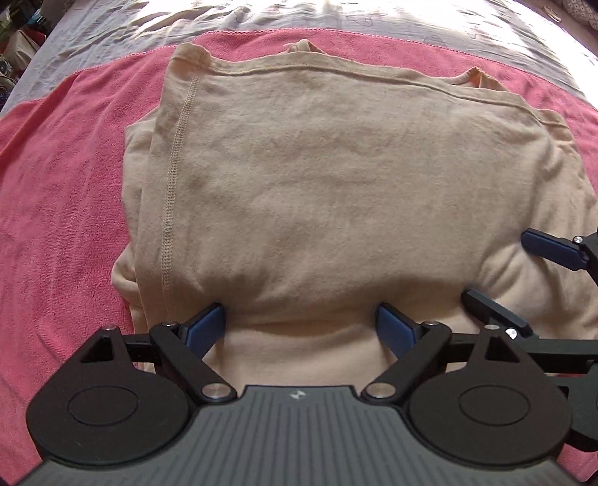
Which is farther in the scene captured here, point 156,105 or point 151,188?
point 156,105

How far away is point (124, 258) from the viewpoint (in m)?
0.142

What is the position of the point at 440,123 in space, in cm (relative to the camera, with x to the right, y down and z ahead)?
(10.2, -8.7, 17.1)

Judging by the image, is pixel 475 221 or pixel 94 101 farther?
pixel 94 101

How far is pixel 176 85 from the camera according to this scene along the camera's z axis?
0.156 meters

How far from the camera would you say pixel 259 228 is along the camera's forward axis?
14.7 cm

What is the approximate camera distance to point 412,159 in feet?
0.533

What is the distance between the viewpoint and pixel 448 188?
15.8 centimetres

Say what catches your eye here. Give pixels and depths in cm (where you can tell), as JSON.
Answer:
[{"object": "beige shirt", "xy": [306, 179], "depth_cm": 15.7}, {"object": "pink towel", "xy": [63, 179]}]

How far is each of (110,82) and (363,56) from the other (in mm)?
250

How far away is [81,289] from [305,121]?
0.640 ft

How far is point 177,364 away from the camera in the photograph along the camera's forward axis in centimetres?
7.1

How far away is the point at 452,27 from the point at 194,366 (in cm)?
40.6

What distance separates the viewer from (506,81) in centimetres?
21.0

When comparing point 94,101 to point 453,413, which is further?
point 94,101

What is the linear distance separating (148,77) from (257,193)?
177 millimetres

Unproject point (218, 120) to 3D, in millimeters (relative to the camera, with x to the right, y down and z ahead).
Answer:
(-54, -82, 167)

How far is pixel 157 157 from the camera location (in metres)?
0.149
